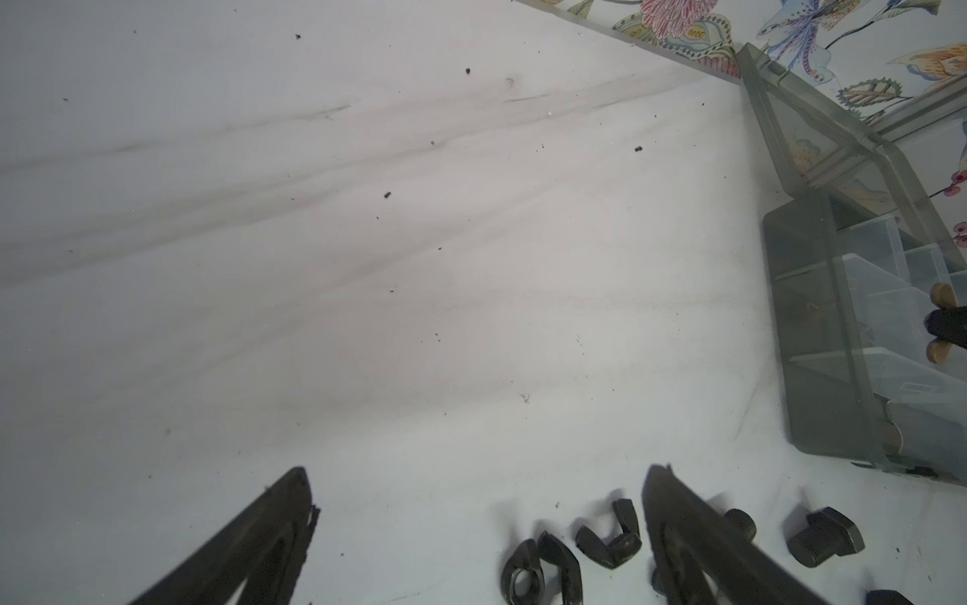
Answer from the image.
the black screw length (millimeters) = 45
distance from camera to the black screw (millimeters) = 216
